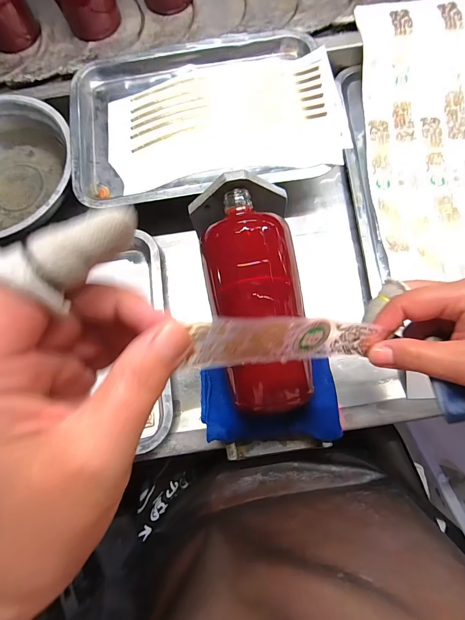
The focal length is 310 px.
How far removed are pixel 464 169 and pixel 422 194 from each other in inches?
2.52

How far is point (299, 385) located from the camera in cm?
27.1

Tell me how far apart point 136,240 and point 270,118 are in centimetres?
21.7

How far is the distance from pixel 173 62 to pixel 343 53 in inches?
9.14

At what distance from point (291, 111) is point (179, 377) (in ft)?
1.111

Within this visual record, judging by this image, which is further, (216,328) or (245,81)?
(245,81)

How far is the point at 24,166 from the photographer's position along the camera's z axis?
436mm

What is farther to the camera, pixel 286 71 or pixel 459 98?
pixel 459 98

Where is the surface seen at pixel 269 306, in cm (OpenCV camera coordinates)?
(3.1, -0.3, 25.9)

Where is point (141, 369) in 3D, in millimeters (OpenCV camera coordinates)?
(-34, 23, 118)

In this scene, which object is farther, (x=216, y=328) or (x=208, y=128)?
(x=208, y=128)

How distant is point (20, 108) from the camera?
1.350 feet

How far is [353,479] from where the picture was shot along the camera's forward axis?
0.329 m

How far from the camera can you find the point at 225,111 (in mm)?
383

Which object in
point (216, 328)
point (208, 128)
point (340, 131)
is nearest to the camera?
point (216, 328)

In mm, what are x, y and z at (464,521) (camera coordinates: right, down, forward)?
(517, 471, 693)

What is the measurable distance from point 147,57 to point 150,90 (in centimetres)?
4.2

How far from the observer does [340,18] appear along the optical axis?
431 mm

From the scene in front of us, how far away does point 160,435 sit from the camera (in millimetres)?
324

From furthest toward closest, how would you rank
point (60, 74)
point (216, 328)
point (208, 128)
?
point (60, 74)
point (208, 128)
point (216, 328)

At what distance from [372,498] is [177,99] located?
493 millimetres

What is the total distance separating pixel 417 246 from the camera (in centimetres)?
37.5

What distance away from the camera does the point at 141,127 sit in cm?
38.8
